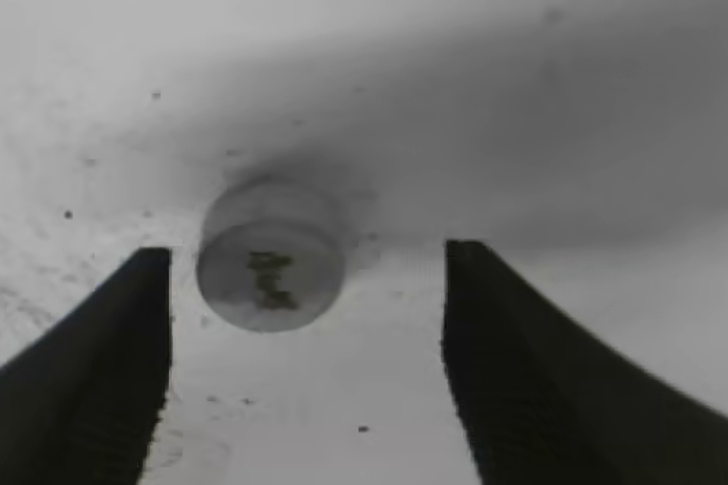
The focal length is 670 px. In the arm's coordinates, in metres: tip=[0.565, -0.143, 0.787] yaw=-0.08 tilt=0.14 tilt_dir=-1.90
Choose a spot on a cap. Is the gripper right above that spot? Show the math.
Cap: pixel (271, 269)
Spot straight below the gripper: (311, 279)
Offset right in the image ≈ -0.007 m
Offset up in the image ≈ 0.002 m
Image right, in the arm's axes = (cos(yaw), sin(yaw)) = (cos(-0.08), sin(-0.08)) = (0.997, -0.080)
Image up, in the arm's axes = (-sin(yaw), cos(yaw)) = (0.080, 0.997)
Move = offset right × image right + offset up × image up = -0.007 × (0.997, -0.080) + 0.002 × (0.080, 0.997) = (-0.007, 0.003) m
Target = tip + move = (0.565, -0.143) + (-0.007, 0.003) = (0.558, -0.140) m
Distance to move = √((-0.007)² + 0.003²) = 0.008 m
Lined up (within 0.02 m)? 0.008 < 0.02, so yes
